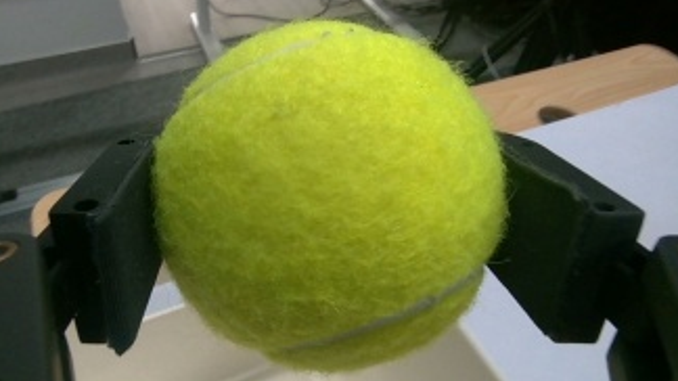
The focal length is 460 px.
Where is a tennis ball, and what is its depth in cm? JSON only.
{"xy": [329, 168], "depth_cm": 5.7}
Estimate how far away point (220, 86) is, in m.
0.065
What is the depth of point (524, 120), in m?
0.508
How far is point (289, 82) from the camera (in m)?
0.060
